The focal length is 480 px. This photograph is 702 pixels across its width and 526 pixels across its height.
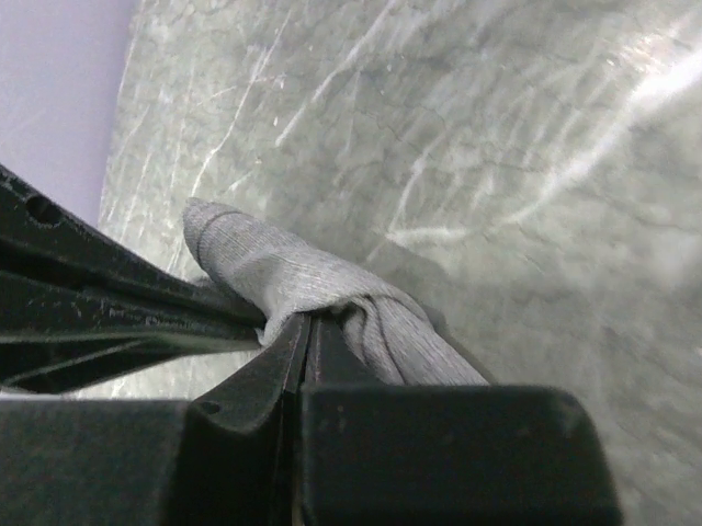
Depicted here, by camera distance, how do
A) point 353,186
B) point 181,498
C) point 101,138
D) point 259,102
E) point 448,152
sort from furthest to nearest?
1. point 101,138
2. point 259,102
3. point 353,186
4. point 448,152
5. point 181,498

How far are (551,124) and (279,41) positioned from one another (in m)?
0.14

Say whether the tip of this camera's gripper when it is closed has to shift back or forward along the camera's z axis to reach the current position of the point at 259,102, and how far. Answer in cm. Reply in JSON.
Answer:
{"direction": "forward", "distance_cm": 7.1}

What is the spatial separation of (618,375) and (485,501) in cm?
8.3

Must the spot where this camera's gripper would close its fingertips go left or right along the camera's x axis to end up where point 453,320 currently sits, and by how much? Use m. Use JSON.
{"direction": "right", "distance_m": 0.039}

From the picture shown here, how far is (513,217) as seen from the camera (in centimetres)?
11.8

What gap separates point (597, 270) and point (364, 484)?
0.09 meters

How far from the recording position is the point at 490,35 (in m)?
0.12

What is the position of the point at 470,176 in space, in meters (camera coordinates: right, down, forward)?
(0.032, -0.023, 0.128)

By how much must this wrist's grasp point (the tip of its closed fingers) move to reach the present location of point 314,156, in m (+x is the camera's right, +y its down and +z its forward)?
(-0.003, -0.059, 0.035)

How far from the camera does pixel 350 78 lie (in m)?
0.17

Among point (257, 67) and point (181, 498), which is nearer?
point (181, 498)

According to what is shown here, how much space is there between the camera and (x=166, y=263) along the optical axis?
0.31 m

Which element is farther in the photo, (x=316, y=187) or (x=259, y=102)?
(x=259, y=102)

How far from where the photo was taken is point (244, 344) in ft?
0.54

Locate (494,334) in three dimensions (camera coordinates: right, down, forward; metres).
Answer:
(0.036, 0.018, 0.120)

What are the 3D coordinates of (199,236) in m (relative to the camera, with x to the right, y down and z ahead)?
(-0.058, -0.010, 0.178)

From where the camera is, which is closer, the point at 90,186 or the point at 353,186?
the point at 353,186

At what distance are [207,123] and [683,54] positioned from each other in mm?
230

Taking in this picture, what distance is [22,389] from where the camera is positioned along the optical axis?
0.495 ft

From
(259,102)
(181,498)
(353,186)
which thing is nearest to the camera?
(181,498)

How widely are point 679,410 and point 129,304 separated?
135mm

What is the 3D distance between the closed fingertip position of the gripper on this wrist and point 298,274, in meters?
0.01

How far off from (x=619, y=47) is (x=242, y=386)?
10.3 centimetres

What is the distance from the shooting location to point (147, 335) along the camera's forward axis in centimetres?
14.3

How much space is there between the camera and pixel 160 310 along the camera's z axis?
144 mm

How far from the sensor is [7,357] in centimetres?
14.1
